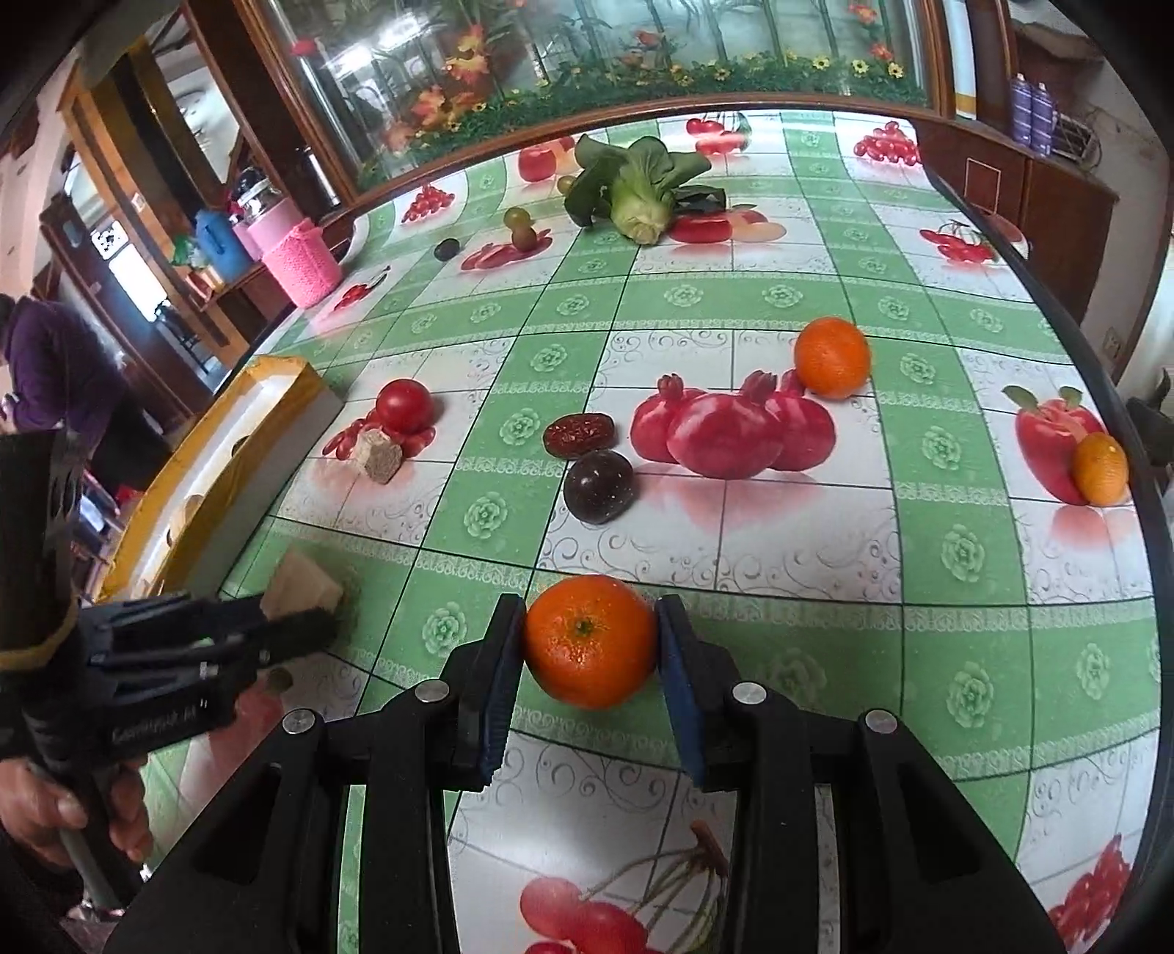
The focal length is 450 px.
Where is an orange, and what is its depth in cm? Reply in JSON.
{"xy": [588, 641], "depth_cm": 9.9}
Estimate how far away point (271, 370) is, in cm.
30.5
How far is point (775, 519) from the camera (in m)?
0.152
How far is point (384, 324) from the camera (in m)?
0.337
